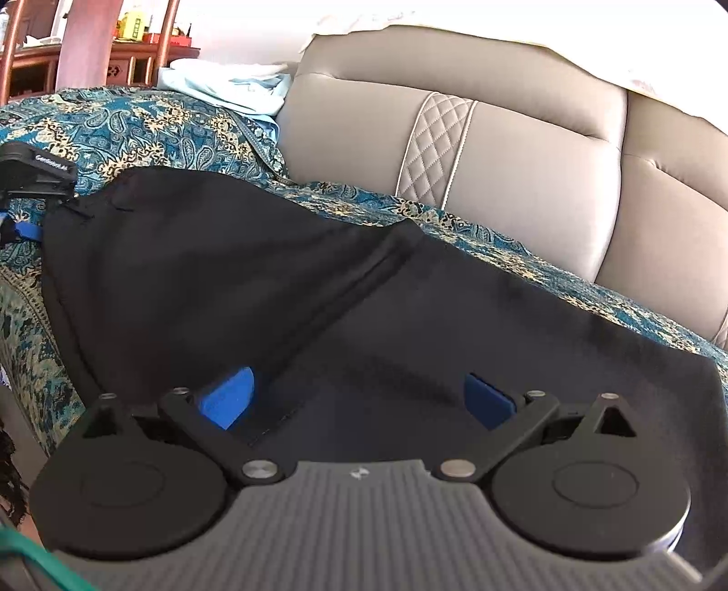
**How far does the camera sit from the teal paisley cover near (150,132) (cm)? Tell me briefly. Don't guess: give not visible if it isn't shown.**
The teal paisley cover near (150,132) sits about 41.2 cm away.

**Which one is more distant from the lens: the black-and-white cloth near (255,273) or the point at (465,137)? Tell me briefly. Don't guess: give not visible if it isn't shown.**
not visible

**Give a pixel on a light blue cloth, and its distance along the optical axis in cm. Don't guess: give not visible if it isn't shown.**
(228,87), 60.2 cm

**What's the camera depth reading for the point at (88,137) (cm)? Tell me briefly.**
The point at (88,137) sits about 31.9 cm away.

